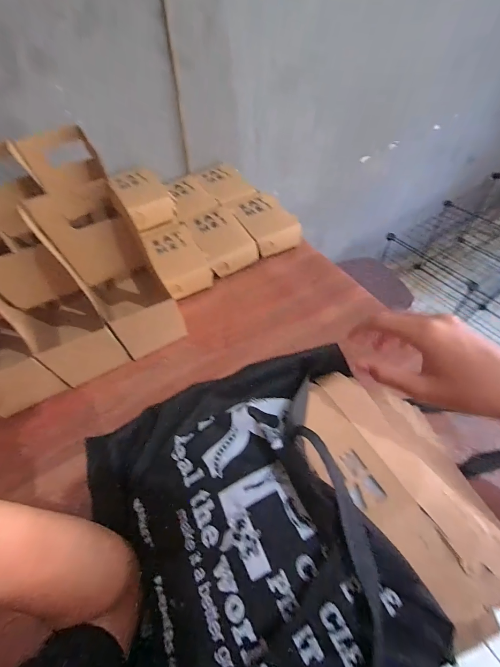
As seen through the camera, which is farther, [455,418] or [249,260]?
[249,260]

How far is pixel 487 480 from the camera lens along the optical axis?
0.329m

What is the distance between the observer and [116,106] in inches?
22.64

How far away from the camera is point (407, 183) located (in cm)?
111.0

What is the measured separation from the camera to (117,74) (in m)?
0.545

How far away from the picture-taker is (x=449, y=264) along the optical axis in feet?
5.006

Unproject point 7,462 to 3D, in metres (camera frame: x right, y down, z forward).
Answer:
(-0.322, 0.171, 0.394)

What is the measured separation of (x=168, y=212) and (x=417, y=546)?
1.964 ft

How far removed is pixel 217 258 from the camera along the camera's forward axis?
1.743 feet

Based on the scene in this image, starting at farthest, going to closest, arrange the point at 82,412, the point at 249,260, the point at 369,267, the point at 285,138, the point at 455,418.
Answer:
the point at 369,267, the point at 285,138, the point at 249,260, the point at 82,412, the point at 455,418

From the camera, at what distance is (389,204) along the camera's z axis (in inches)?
45.61

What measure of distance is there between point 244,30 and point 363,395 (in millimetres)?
700

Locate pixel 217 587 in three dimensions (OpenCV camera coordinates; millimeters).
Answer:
(-27, 208, 243)

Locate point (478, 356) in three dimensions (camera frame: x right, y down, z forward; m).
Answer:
(0.166, 0.017, 0.215)

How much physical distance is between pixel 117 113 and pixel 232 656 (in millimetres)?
804

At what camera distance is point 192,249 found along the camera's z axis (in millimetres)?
537

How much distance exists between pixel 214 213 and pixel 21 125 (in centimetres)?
35.0

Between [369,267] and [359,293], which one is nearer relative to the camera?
[359,293]

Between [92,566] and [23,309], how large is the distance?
0.345 metres

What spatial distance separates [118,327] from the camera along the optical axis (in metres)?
0.405

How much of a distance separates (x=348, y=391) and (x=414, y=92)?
109.3 cm

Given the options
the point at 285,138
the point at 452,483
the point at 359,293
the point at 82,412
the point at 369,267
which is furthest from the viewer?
the point at 369,267

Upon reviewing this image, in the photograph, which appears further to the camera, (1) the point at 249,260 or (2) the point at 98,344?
(1) the point at 249,260
